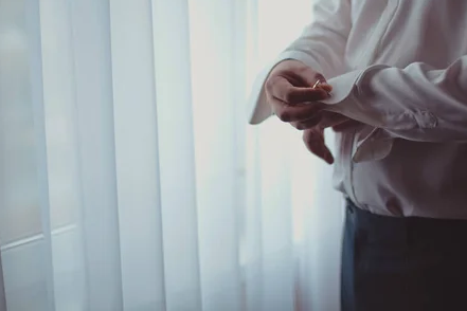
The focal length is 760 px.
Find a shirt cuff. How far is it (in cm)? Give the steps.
Position in the image: (257, 88)
Edges: (247, 114), (302, 52)
Size in the image = sqrt((302 - 247)^2 + (114 - 52)^2) = 83 px
Physical size: about 11.5 cm
Distance from the camera = focal length * physical size / size in the image = 760 * 11.5 / 83 = 105.3 cm
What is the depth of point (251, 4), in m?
1.246
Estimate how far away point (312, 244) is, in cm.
139.8
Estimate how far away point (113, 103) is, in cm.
107.3
